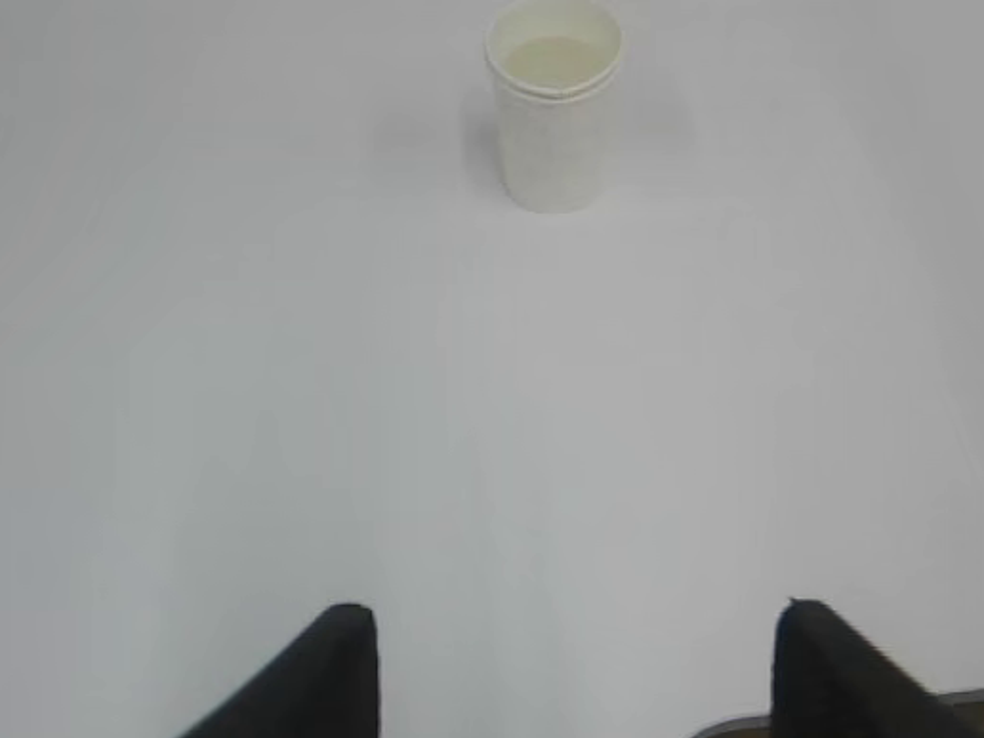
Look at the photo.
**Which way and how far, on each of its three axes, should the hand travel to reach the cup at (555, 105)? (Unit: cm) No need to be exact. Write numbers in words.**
one centimetre to the left / five centimetres up / thirty-six centimetres forward

